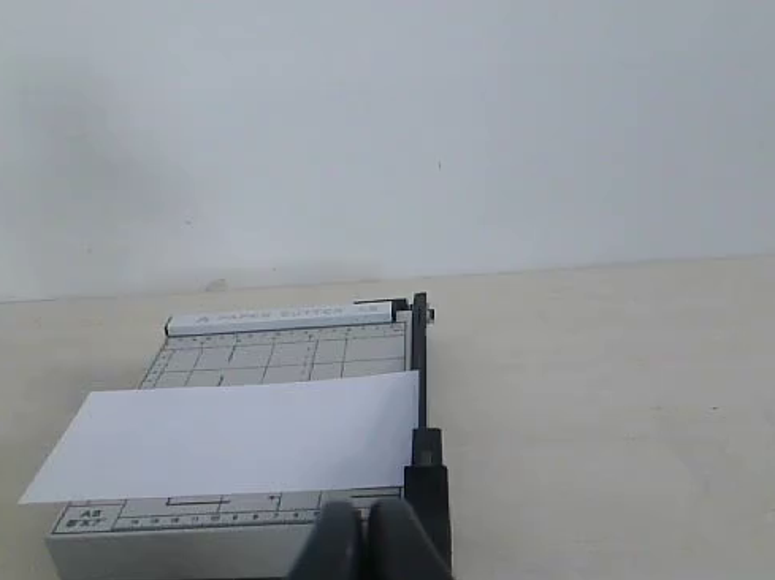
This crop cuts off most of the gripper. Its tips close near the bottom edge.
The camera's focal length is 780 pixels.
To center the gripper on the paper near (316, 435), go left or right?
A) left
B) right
A
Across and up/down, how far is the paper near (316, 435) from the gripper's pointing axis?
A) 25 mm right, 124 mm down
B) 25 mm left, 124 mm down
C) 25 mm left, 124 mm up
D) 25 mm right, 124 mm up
B
